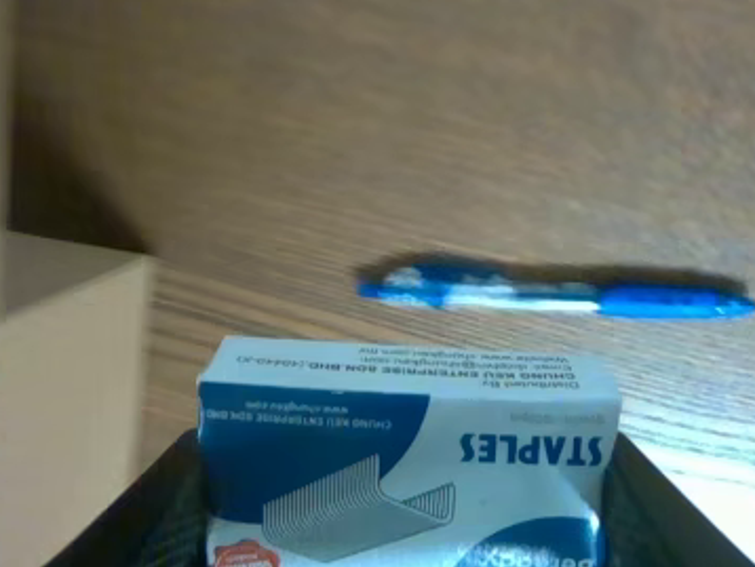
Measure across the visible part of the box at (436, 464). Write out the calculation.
True size ≈ 4.8 cm
Edges: (205, 464), (606, 464)
Size in pixels = 606 − 205 = 401 px
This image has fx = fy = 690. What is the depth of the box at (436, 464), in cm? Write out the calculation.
Depth = focal length × true size ÷ size in pixels = 690 × 4.8 ÷ 401 = 8.3 cm
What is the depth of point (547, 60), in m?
0.247
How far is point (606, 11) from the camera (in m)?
0.243
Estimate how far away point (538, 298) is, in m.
0.251
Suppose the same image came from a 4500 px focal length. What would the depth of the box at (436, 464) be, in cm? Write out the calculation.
Depth = focal length × true size ÷ size in pixels = 4500 × 4.8 ÷ 401 = 53.9 cm
